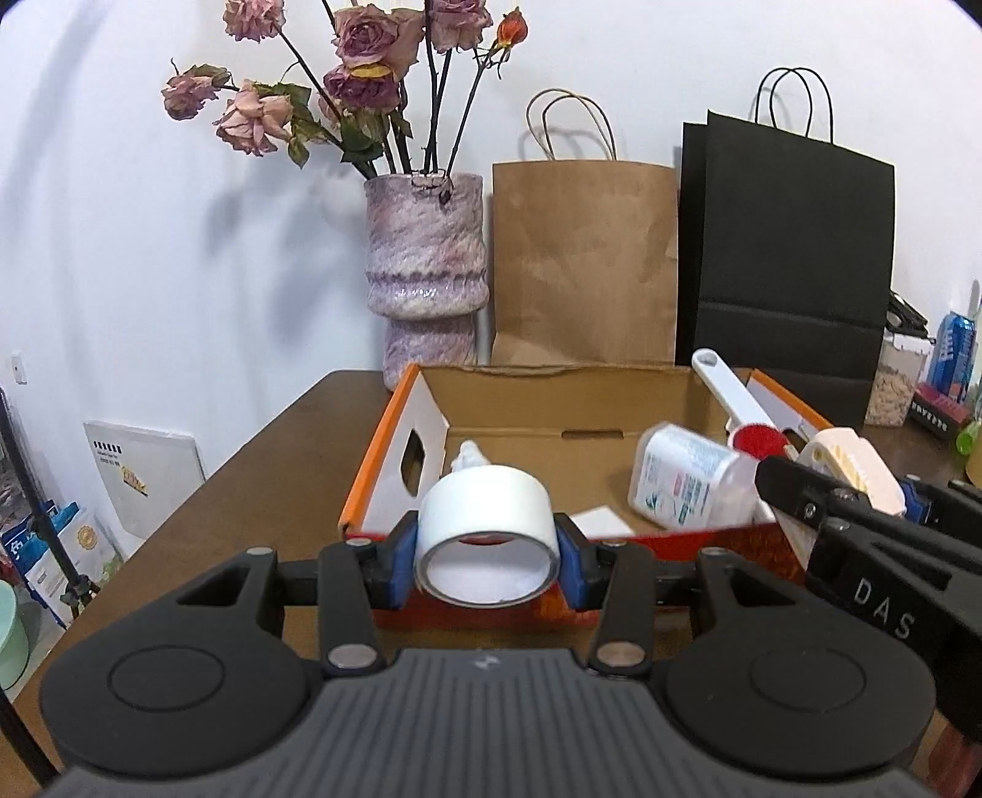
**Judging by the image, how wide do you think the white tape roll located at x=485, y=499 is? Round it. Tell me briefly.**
The white tape roll located at x=485, y=499 measures 4 cm across.

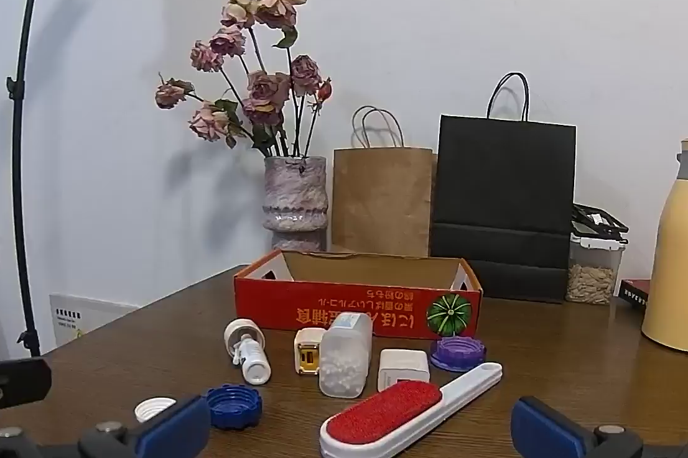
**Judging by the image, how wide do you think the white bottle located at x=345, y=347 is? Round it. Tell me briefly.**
The white bottle located at x=345, y=347 measures 5 cm across.

